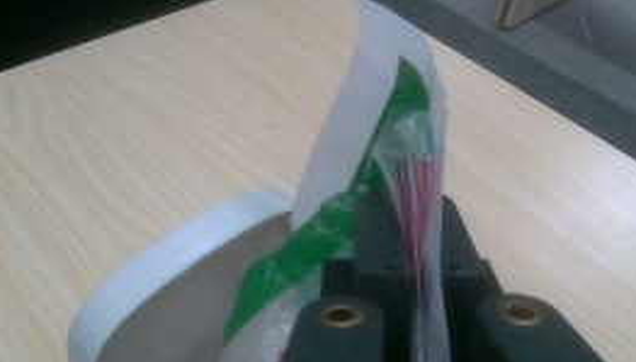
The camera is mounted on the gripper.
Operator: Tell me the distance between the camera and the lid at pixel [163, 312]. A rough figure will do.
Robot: 124 mm
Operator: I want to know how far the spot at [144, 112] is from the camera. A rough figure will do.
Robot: 420 mm
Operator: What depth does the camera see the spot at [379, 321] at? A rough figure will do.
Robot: 68 mm
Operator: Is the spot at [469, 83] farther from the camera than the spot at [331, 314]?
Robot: Yes
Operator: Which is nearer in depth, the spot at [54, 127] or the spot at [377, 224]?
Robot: The spot at [377, 224]
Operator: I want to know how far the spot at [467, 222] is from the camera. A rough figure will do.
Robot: 363 mm
